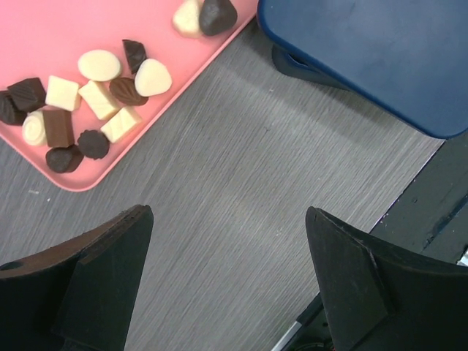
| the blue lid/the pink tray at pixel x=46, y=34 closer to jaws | the blue lid |
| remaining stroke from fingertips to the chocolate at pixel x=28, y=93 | 15.2 centimetres |
